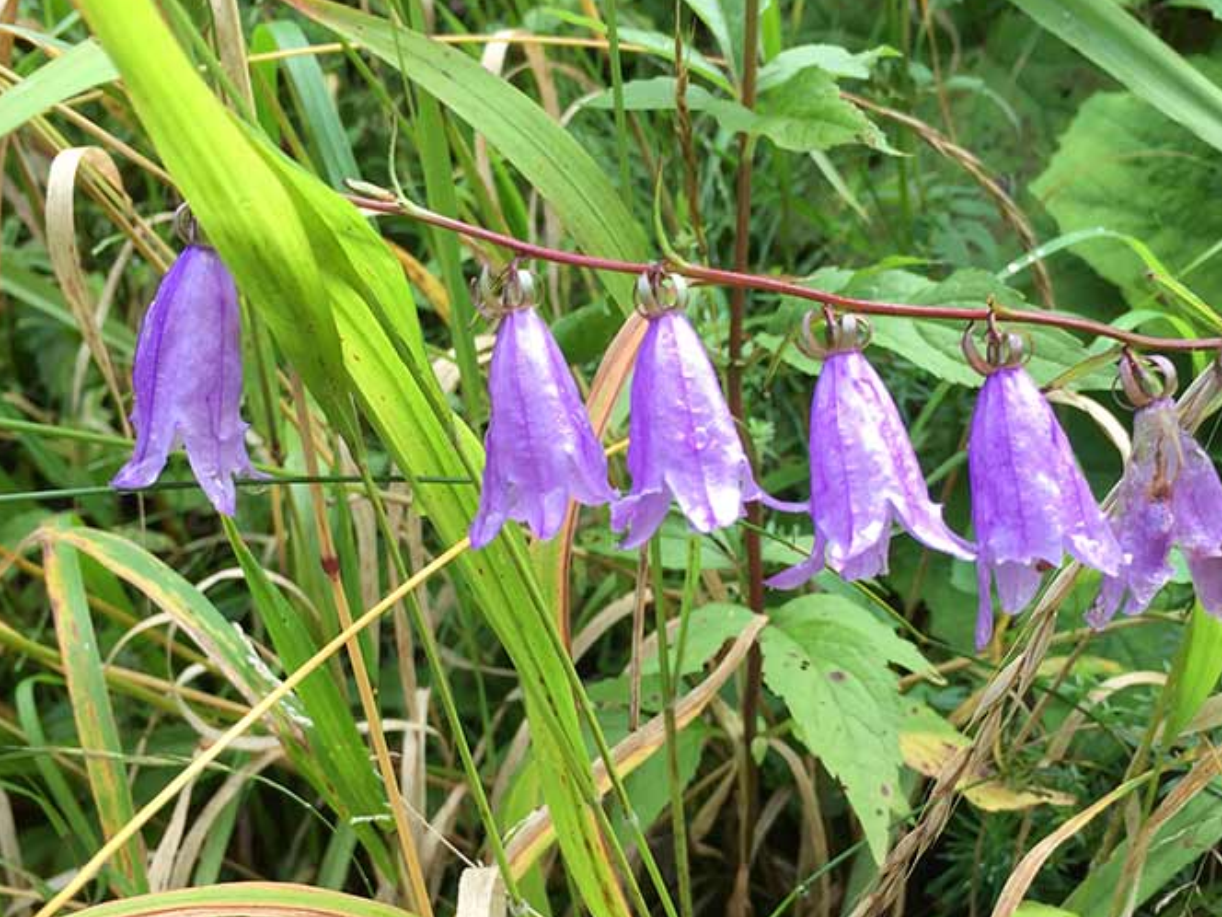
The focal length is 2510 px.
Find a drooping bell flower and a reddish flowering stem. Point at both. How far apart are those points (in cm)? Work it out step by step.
Drooping bell flower: pixel (1024, 488), depth ≈ 32.1 cm
Reddish flowering stem: pixel (908, 313), depth ≈ 31.4 cm
Difference in the image plane ≈ 2.7 cm
Depth difference = 32.1 - 31.4 = 0.7 cm
Straight-line distance = √(difference in the image plane² + depth difference²) = √(2.7² + 0.7²) = 2.8 cm
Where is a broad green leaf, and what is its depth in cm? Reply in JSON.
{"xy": [497, 127], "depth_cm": 34.6}
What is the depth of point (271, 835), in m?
0.499
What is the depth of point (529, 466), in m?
0.315
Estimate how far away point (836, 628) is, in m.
0.408
